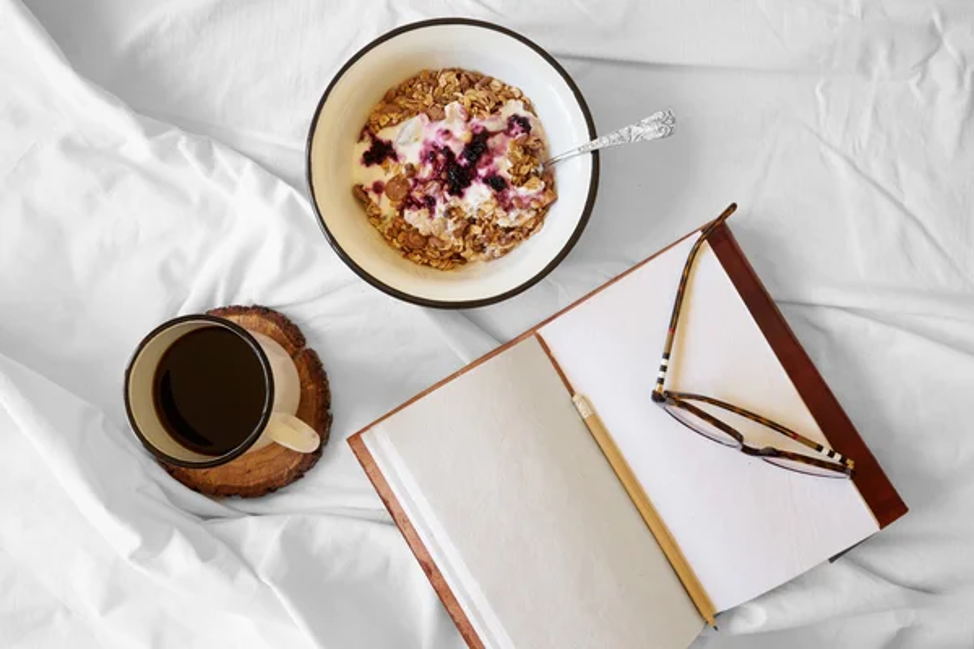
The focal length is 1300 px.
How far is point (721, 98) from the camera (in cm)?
85.7
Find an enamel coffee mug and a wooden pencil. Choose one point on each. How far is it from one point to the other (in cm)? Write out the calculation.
Enamel coffee mug: at (213, 393), depth ≈ 78.3 cm
Wooden pencil: at (646, 508), depth ≈ 79.6 cm
Gap across the image ≈ 27.3 cm
Depth gap = 79.6 - 78.3 = 1.3 cm
Straight-line distance = √(gap across the image² + depth gap²) = √(27.3² + 1.3²) = 27.3 cm
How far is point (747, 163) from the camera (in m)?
0.855
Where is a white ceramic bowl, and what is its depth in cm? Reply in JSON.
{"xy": [401, 67], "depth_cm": 81.1}
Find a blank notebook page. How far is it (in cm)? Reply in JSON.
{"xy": [690, 468], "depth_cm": 80.0}
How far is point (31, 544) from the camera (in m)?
0.813
